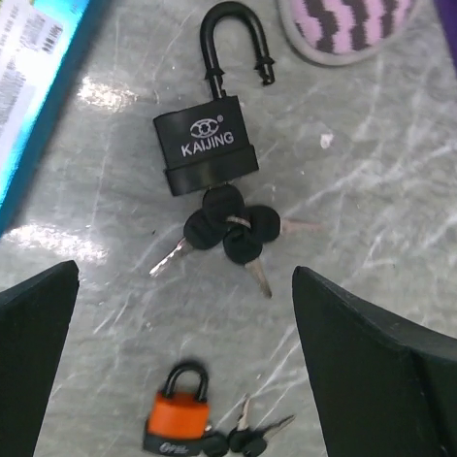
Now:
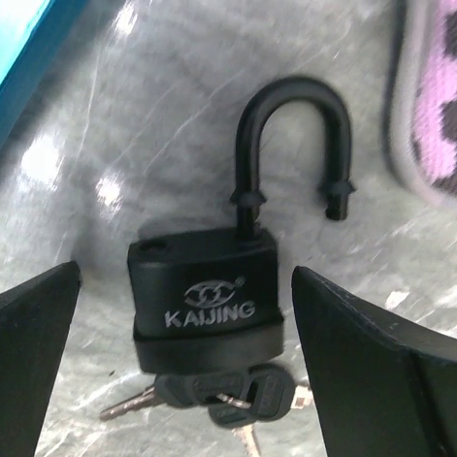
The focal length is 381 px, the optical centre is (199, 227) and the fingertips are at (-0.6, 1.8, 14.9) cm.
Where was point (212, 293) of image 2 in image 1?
[205, 127]
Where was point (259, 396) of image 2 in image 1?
[255, 224]
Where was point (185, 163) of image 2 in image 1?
[175, 67]
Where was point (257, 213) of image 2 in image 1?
[221, 82]
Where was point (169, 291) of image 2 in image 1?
[181, 130]
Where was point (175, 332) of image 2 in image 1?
[189, 159]
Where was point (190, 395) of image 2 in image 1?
[209, 224]
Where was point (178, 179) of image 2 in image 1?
[172, 78]
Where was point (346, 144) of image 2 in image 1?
[260, 32]
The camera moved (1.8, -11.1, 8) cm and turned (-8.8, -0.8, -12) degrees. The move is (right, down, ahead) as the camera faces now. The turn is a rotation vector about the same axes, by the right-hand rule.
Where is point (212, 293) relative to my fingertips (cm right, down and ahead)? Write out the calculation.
Same point in image 1: (205, 127)
Lens distortion: small
With the camera's turn undone = (205, 127) rotated by (8.8, 0.8, 12) degrees = (239, 66)
Parallax in y = 66 − 293 = -227 px
Pixels from centre = 66 − 227 = -161 px
Depth = (focal length × move down − pixels from centre × move ahead) / parallax = (381 × (-11.1) − (-161) × 8) / (-227) = (-4229.1 − (-1288)) / (-227) = -2941.1 / (-227) = 13.0 cm
Right of the camera = (x − centre x) × depth / focal length = (212 − 199) × 13.0 / 381 = 0.4 cm
Down from the camera = (y − centre y) × depth / focal length = (293 − 227) × 13.0 / 381 = 2.3 cm
From the fingertips = (right, down, depth) − fingertips = (0.4, 2.3, 13.0) − (-0.6, 1.8, 14.9) = (1.0, 0.5, -1.9) cm
Would closing now pinch that exact spot? maybe
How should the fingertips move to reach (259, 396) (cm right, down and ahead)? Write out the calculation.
Same point in image 1: (255, 224)
Lens distortion: small
With the camera's turn undone = (255, 224) rotated by (8.8, 0.8, 12) degrees = (267, 178)
Parallax in y = 178 − 396 = -218 px
Pixels from centre = 178 − 227 = -49 px
Depth = (focal length × move down − pixels from centre × move ahead) / parallax = (381 × (-11.1) − (-49) × 8) / (-218) = (-4229.1 − (-392)) / (-218) = -3837.1 / (-218) = 17.6 cm
Right of the camera = (x − centre x) × depth / focal length = (259 − 199) × 17.6 / 381 = 2.8 cm
Down from the camera = (y − centre y) × depth / focal length = (396 − 227) × 17.6 / 381 = 7.8 cm
From the fingertips = (right, down, depth) − fingertips = (2.8, 7.8, 17.6) − (-0.6, 1.8, 14.9) = (3.4, 6.0, 2.7) cm
Would closing now pinch that exact spot? no
